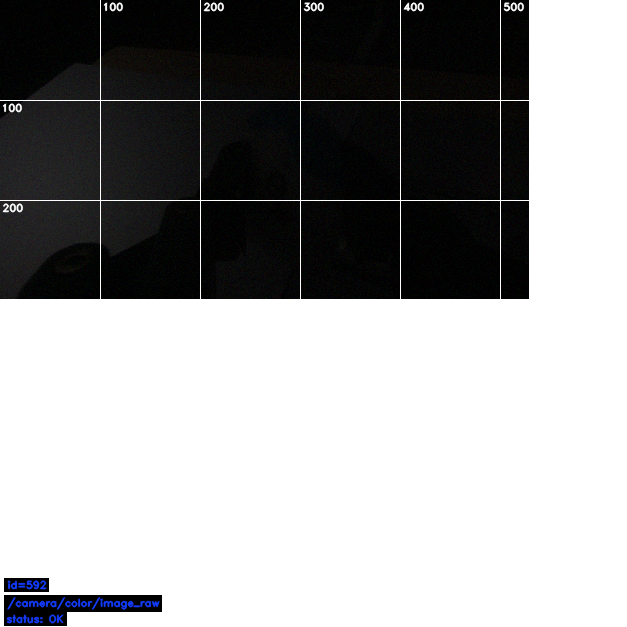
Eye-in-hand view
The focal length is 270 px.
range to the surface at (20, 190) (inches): 13
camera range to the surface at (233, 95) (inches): 14
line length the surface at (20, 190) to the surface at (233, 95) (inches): 12
